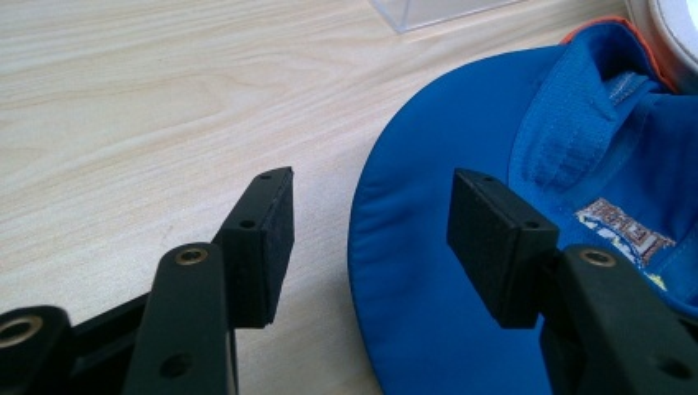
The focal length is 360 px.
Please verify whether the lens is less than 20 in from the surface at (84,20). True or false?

True

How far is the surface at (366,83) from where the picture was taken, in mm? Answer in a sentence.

The surface at (366,83) appears at a camera distance of 183 mm.

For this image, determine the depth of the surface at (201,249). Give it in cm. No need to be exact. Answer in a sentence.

The camera sees the surface at (201,249) at a depth of 7 cm.

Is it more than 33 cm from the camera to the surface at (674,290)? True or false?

False

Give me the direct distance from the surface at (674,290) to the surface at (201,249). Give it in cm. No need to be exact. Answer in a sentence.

The direct distance between the surface at (674,290) and the surface at (201,249) works out to 17 cm.

